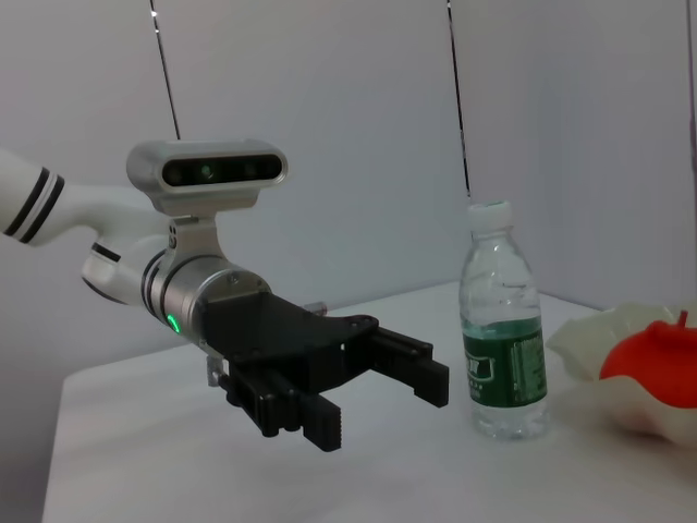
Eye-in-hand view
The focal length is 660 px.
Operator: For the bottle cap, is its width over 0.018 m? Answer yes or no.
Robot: Yes
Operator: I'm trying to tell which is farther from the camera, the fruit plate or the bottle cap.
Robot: fruit plate
